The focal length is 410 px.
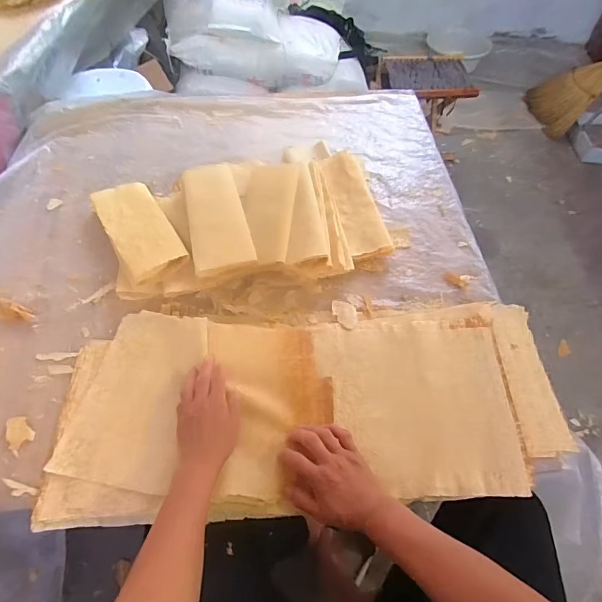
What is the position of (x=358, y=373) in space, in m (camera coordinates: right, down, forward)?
(0.093, 0.118, 0.659)

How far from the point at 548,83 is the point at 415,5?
88.6cm

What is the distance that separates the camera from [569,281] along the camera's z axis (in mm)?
1389

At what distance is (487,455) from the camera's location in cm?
59.1

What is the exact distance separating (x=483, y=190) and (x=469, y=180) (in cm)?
7.9

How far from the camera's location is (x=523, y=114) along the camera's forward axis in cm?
195.9

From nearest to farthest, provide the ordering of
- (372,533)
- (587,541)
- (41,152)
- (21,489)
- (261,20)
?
(372,533) → (21,489) → (587,541) → (41,152) → (261,20)

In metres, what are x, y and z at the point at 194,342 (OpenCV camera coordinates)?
(-0.169, 0.065, 0.647)

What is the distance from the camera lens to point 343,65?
197.5cm

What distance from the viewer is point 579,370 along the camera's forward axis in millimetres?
1233

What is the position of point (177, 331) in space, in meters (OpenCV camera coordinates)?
(-0.201, 0.049, 0.663)

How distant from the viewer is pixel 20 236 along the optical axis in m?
0.812

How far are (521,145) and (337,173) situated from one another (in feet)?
4.242

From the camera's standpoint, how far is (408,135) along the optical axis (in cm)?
102.1

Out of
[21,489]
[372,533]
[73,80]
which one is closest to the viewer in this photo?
[372,533]

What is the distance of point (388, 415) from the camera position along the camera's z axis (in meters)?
0.613

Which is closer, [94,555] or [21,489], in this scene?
[21,489]

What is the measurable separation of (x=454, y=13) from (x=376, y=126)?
5.485 ft

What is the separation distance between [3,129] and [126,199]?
0.362 m

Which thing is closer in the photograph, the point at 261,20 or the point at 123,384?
the point at 123,384

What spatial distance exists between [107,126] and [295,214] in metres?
0.596

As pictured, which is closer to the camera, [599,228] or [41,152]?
[41,152]

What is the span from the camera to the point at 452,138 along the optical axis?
185.9 cm
